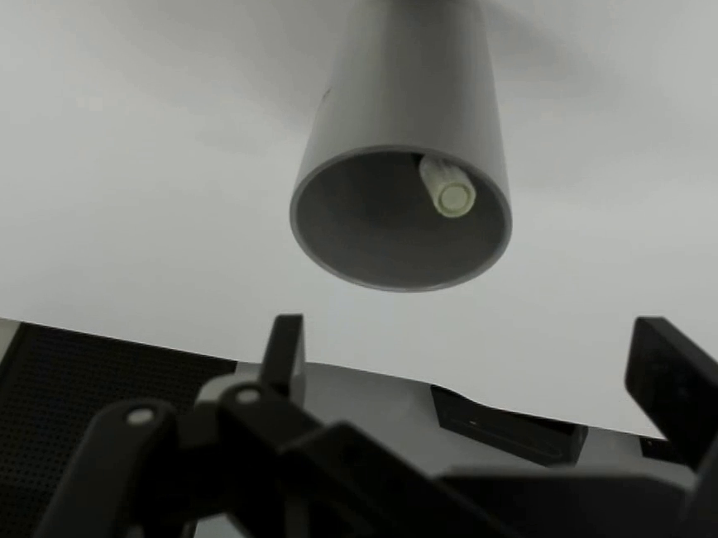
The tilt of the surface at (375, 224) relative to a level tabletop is 63 degrees.
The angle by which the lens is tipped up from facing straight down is 54 degrees.
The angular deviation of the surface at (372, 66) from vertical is 4 degrees.
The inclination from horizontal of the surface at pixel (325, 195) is 70 degrees.
